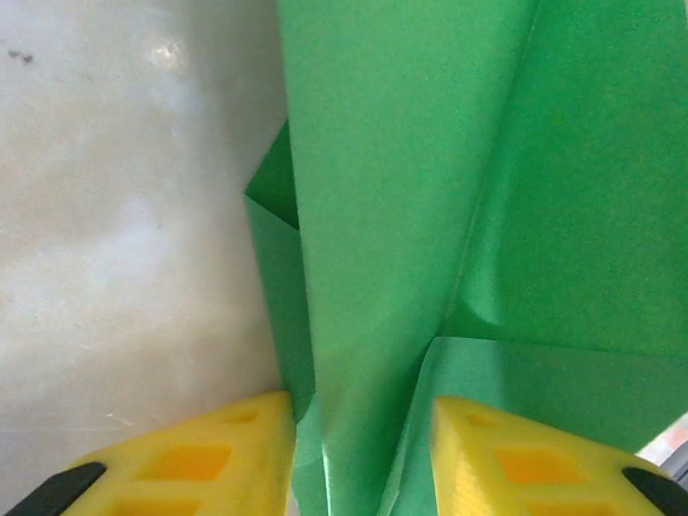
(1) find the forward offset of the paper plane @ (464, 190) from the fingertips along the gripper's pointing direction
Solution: ~0.5 in
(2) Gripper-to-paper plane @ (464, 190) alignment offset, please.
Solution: 0.7 in to the right / 1.7 in up
